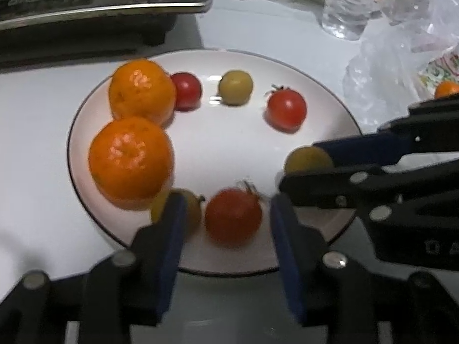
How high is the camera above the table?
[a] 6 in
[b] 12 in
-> a
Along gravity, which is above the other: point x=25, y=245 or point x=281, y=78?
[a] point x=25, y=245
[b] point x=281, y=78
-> b
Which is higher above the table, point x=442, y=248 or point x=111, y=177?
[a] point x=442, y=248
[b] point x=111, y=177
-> a
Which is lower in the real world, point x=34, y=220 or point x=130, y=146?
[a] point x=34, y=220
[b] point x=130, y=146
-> a
